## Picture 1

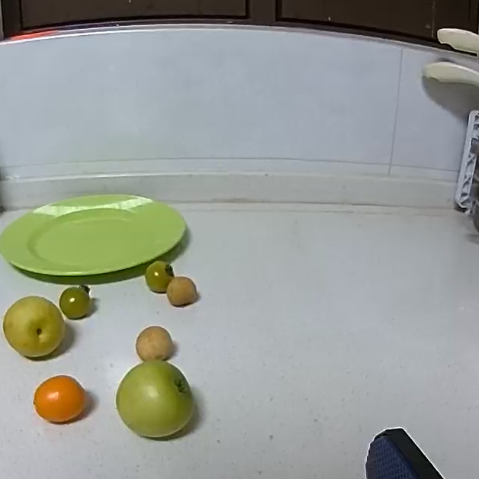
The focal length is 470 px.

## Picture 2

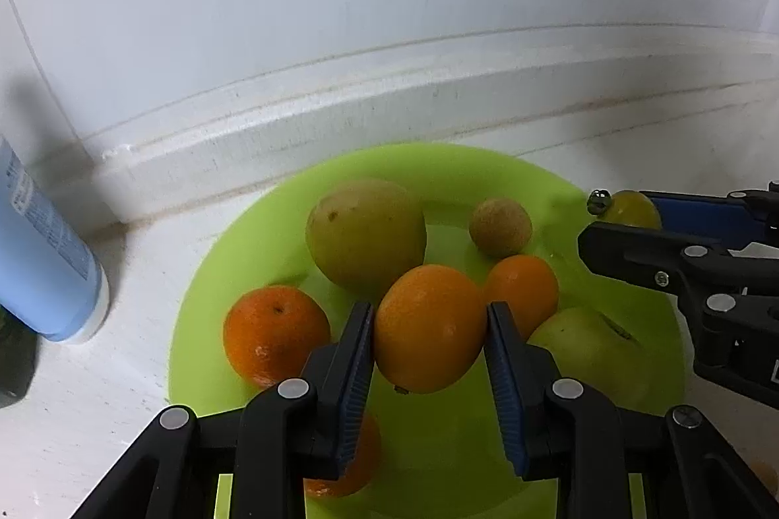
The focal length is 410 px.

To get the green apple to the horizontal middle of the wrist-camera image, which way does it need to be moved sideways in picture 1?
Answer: right
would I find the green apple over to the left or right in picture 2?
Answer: right
